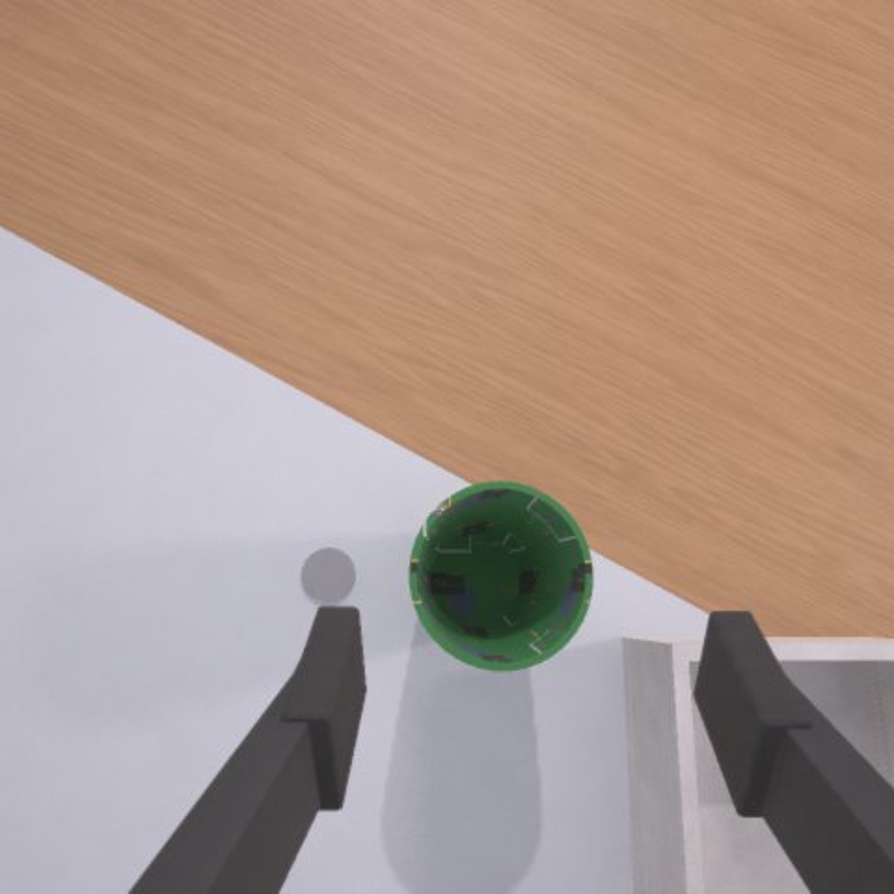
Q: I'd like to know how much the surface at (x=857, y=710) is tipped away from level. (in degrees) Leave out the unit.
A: 1
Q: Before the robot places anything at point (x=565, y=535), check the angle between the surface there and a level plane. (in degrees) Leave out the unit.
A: 83
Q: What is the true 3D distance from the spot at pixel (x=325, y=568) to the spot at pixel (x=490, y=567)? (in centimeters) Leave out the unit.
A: 8
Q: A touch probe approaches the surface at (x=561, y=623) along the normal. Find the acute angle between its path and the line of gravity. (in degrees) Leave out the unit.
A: 83
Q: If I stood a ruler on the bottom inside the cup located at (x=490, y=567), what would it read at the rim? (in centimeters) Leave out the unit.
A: 7
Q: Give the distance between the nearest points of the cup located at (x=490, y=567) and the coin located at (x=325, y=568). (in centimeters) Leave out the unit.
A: 3
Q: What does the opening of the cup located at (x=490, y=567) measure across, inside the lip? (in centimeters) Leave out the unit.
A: 6
